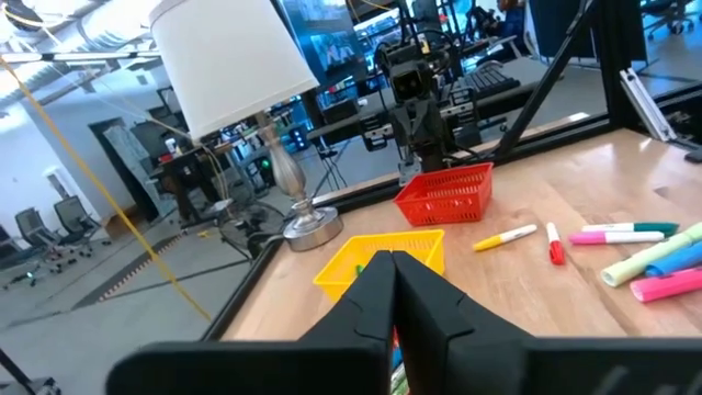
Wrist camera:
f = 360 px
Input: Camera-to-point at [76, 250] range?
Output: Estimated at 16.6 feet.
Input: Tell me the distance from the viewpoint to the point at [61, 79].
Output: Looks like 15.2 feet.
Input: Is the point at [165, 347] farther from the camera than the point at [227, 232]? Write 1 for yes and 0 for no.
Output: 0
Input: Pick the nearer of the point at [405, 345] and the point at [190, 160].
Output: Should be the point at [405, 345].
